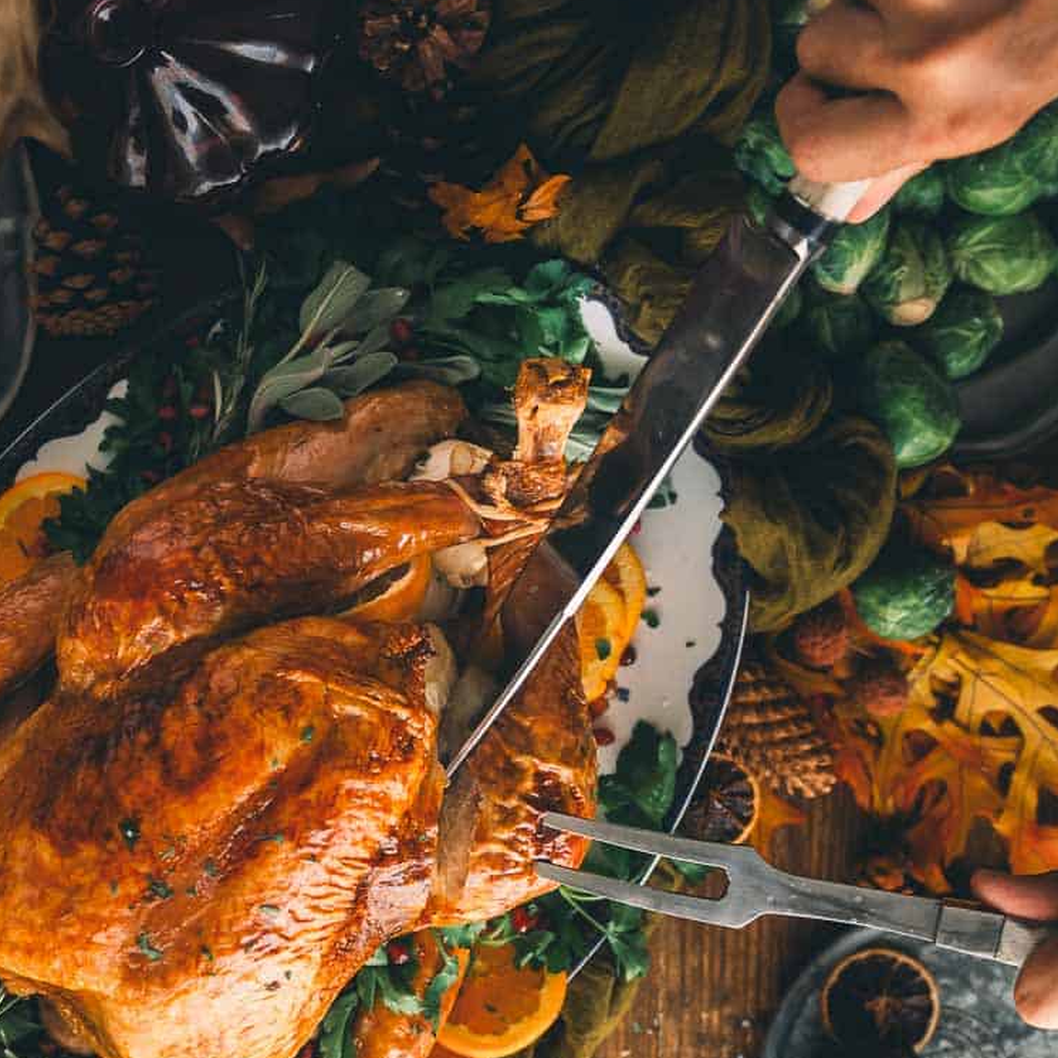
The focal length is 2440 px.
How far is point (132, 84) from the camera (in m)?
0.906
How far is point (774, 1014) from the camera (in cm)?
104.2
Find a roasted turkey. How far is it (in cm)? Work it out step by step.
Pixel: (243, 754)
Opposite edges: (19, 991), (580, 371)
Size in pixels = sqrt((580 - 19)^2 + (991 - 371)^2) = 836 px
True size: about 28.7 cm
Distance = focal length * true size / size in pixels = 2440 * 28.7 / 836 = 83.8 cm
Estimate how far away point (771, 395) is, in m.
0.954
